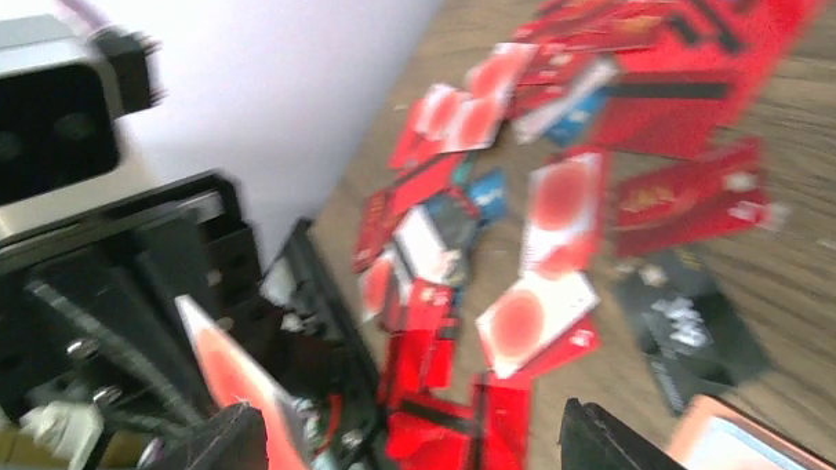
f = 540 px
the black card @ (700, 348) offset from gripper (L/R) ... right by 14.5 cm
the red circle @ (519, 317) offset left or right of the gripper ... right by 7.4 cm
the red circle @ (519, 317) depth along approach from the gripper tips ... 24.3 cm
gripper advance needed to reach the black card @ (700, 348) ... 15.1 cm
